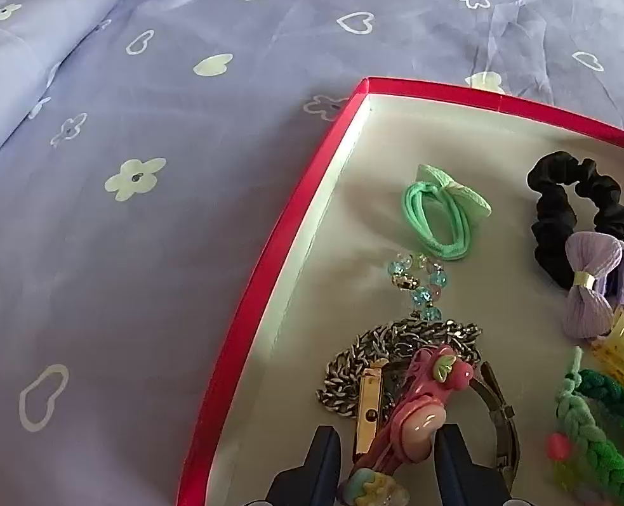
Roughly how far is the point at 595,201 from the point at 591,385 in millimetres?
120

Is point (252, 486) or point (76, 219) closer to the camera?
point (252, 486)

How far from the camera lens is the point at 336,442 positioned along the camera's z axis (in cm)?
10.3

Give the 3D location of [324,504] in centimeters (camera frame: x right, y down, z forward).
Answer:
(0.1, 5.9, 8.0)

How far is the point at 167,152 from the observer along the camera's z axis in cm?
26.4

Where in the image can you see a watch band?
[501,410]

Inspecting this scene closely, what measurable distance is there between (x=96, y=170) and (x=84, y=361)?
0.159m

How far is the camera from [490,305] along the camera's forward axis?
0.537ft

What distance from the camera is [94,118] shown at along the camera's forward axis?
1.039 feet

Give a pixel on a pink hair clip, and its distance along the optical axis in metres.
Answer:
[419, 418], 0.102 metres

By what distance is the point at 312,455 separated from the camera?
0.096 meters

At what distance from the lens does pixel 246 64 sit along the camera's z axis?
1.095 ft

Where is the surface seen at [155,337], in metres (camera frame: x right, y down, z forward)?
(-0.074, 0.035, 0.171)

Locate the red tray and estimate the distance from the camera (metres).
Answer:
(247,309), 0.151 metres

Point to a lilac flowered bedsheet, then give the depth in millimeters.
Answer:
(127, 220), 224 millimeters

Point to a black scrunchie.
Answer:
[577, 207]

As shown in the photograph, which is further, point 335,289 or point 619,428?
point 335,289

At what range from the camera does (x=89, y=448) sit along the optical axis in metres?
0.138

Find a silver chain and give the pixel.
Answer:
(381,340)

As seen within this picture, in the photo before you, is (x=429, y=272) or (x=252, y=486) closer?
(x=252, y=486)

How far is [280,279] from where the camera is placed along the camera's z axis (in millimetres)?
176

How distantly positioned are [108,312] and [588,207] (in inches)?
10.79

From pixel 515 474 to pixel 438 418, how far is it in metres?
0.047
